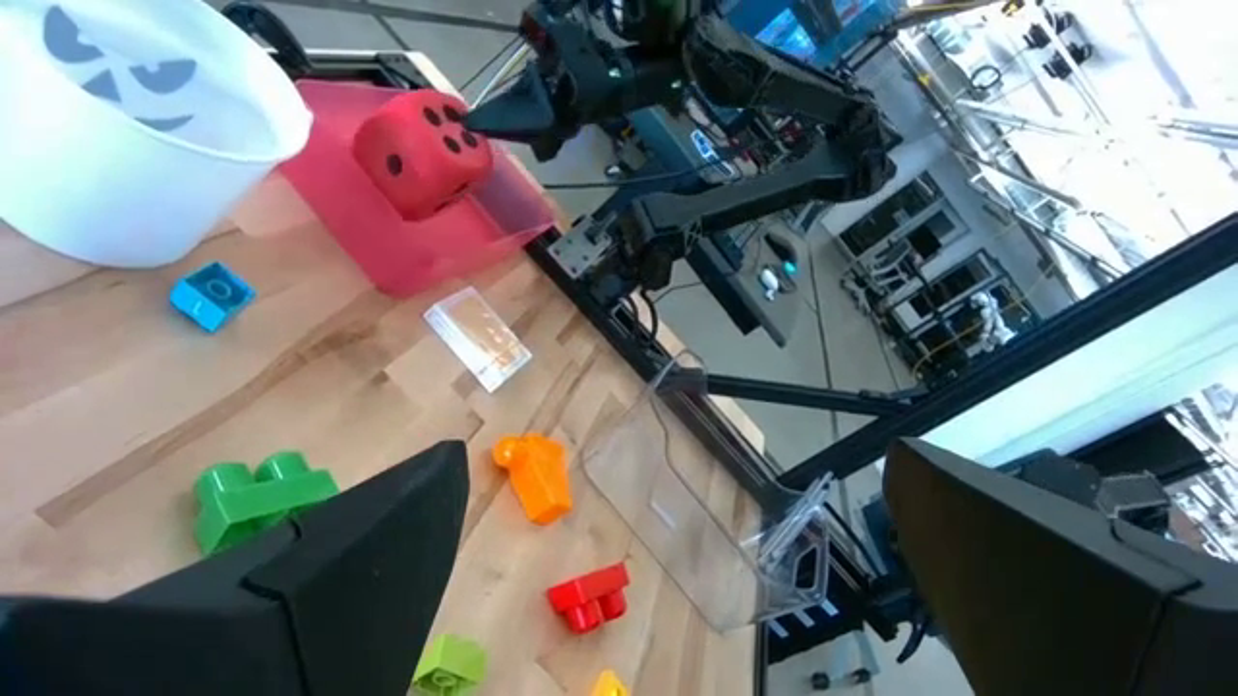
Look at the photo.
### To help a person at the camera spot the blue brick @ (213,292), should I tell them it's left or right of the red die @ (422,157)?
Left

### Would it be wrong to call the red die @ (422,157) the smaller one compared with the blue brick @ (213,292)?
Yes

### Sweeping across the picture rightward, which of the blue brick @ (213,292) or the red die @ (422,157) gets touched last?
The red die

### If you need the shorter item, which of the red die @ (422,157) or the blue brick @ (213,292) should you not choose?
The red die

